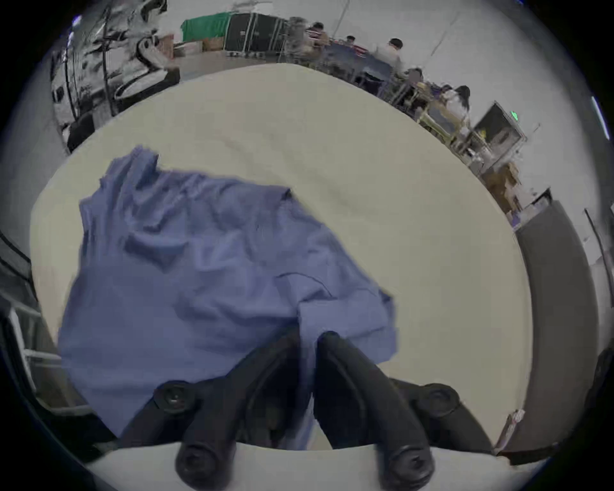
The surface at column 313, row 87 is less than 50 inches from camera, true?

Yes

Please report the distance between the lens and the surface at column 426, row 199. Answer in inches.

It's about 14.2 inches away.

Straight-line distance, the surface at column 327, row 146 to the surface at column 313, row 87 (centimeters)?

Somewhere around 48.8 centimeters.

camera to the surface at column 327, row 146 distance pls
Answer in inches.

It's roughly 13.3 inches from the lens.

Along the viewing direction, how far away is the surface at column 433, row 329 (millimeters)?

Roughly 220 millimeters from the viewpoint.

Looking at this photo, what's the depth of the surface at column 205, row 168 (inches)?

Around 9.5 inches.

